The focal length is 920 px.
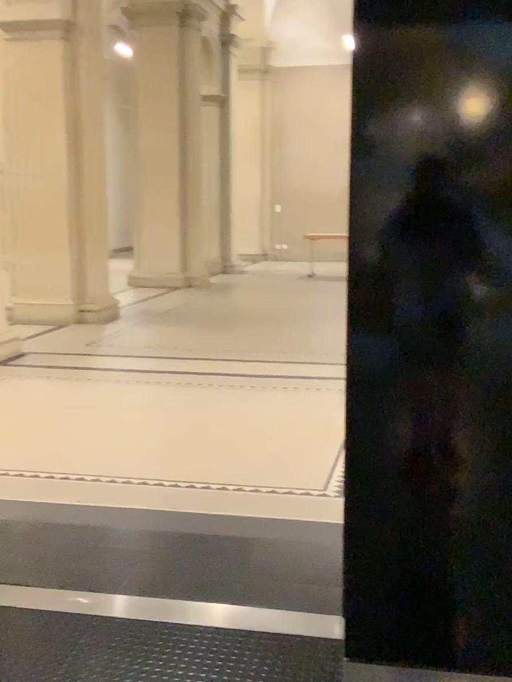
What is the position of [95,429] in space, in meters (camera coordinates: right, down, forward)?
(-0.86, 0.47, 4.90)

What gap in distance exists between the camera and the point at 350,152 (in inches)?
93.9

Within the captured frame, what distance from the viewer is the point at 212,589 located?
3204mm

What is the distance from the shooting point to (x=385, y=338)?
7.96ft

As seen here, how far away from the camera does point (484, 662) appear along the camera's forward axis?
99.6 inches

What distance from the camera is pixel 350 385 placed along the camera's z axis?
8.09 ft

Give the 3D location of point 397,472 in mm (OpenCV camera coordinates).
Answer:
(382, 354, 2489)

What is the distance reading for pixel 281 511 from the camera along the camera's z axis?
4064 millimetres

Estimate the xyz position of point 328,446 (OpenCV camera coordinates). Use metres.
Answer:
(0.38, 0.55, 4.81)

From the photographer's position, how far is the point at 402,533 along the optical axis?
8.27ft

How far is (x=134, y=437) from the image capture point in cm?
484

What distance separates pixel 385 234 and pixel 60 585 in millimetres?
1742

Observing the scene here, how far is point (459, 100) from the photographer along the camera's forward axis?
2314 mm
